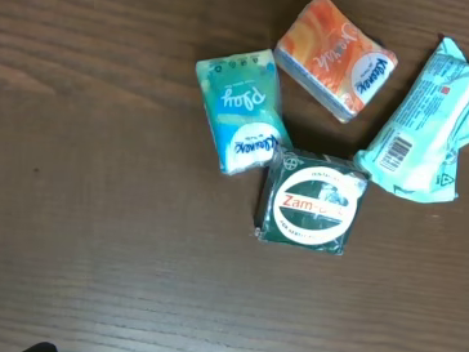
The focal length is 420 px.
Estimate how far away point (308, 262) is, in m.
0.314
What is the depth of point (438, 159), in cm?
28.8
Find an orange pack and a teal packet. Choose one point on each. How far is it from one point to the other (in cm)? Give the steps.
Orange pack: at (340, 65), depth ≈ 28.3 cm
Teal packet: at (460, 102), depth ≈ 28.9 cm
Difference across the image ≈ 8.8 cm
Depth difference = 28.9 − 28.3 = 0.6 cm
Straight-line distance = √(difference across the image² + depth difference²) = √(8.8² + 0.6²) = 8.8 cm
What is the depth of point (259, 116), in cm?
27.2
